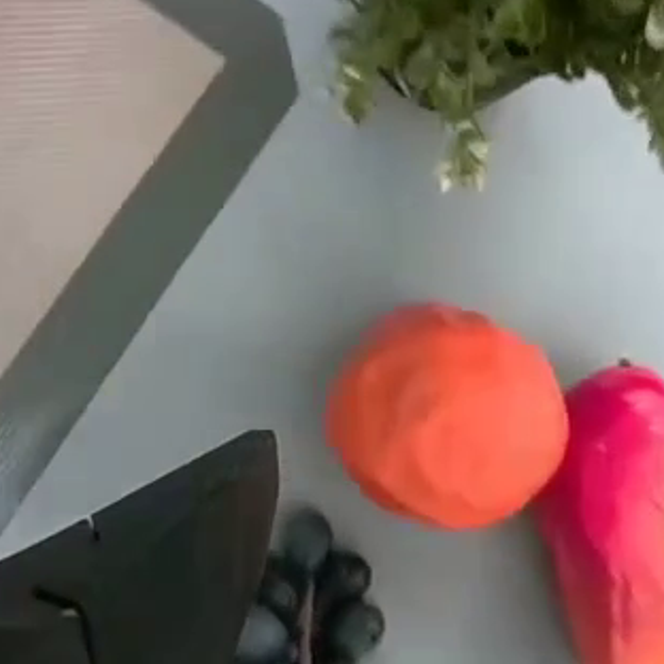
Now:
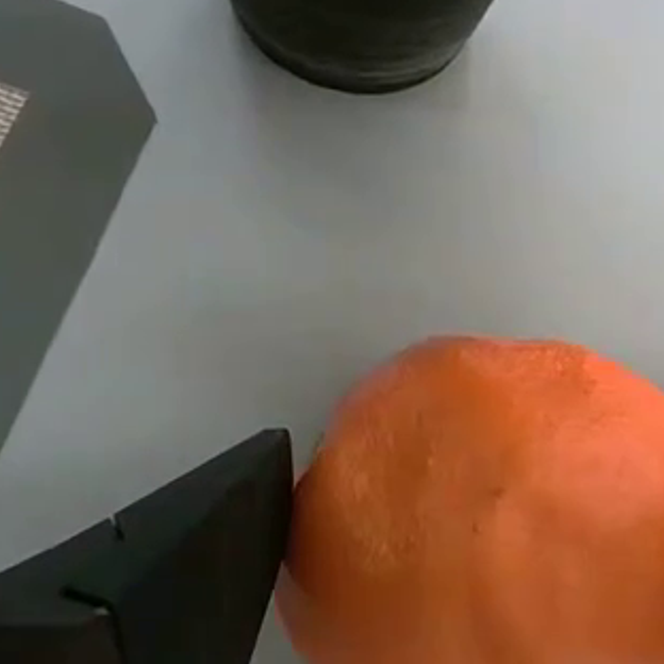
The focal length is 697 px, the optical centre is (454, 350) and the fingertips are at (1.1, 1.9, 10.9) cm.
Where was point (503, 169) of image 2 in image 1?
[501, 185]
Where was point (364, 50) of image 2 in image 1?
[437, 93]
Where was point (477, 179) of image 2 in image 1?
[484, 188]
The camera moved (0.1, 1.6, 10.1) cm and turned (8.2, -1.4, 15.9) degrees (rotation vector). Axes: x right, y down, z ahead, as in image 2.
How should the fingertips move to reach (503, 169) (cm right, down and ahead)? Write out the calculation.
In image 1: (501, 185)
Lens distortion: small
Without the rotation = (501, 185) rotated by (-8.2, 1.4, -15.9) degrees = (484, 278)
Parallax in y = 278 − 169 = 109 px
Pixels from centre = 278 − 350 = -72 px
Depth = (focal length × move down − pixels from centre × move ahead) / parallax = (697 × 1.6 − (-72) × 10.1) / 109 = (1115.2 − (-727.2)) / 109 = 1842.4 / 109 = 16.9 cm
Right of the camera = (x − centre x) × depth / focal length = (503 − 454) × 16.9 / 697 = 1.2 cm
Down from the camera = (y − centre y) × depth / focal length = (169 − 350) × 16.9 / 697 = -4.4 cm
From the fingertips = (right, down, depth) − fingertips = (1.2, -4.4, 16.9) − (1.1, 1.9, 10.9) = (0.1, -6.3, 6.0) cm
Between the fingers? no
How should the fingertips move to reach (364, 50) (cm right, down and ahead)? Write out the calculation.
In image 1: (437, 93)
Lens distortion: small
Without the rotation = (437, 93) rotated by (-8.2, 1.4, -15.9) degrees = (401, 212)
Parallax in y = 212 − 50 = 162 px
Pixels from centre = 212 − 350 = -138 px
Depth = (focal length × move down − pixels from centre × move ahead) / parallax = (697 × 1.6 − (-138) × 10.1) / 162 = (1115.2 − (-1393.8)) / 162 = 2509 / 162 = 15.5 cm
Right of the camera = (x − centre x) × depth / focal length = (364 − 454) × 15.5 / 697 = -2.0 cm
Down from the camera = (y − centre y) × depth / focal length = (50 − 350) × 15.5 / 697 = -6.7 cm
From the fingertips = (right, down, depth) − fingertips = (-2.0, -6.7, 15.5) − (1.1, 1.9, 10.9) = (-3.1, -8.6, 4.6) cm
Between the fingers? no
